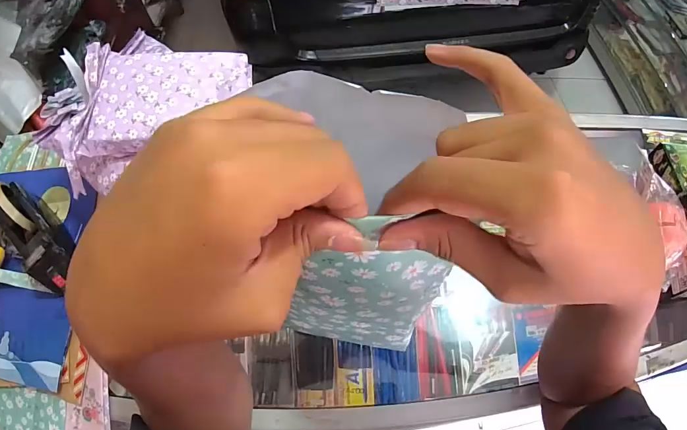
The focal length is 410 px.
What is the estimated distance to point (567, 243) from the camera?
0.130m

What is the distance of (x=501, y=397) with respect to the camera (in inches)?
14.71

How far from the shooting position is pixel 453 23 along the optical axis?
1649mm

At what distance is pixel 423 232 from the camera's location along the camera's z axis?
0.172 metres

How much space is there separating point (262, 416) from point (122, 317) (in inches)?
11.79

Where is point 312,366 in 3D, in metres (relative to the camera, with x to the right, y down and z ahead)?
(-0.045, 0.229, 0.584)

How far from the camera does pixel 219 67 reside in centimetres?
33.9

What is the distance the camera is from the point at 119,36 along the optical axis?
142.7cm

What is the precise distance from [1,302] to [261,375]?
42.1 cm

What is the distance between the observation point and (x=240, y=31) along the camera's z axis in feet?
3.991

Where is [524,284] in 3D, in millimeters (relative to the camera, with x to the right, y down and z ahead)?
(76, 29, 157)

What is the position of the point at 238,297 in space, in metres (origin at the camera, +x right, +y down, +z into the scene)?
(-0.037, 0.029, 0.138)

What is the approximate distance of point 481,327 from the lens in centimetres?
58.4

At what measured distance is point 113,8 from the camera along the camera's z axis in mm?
1332
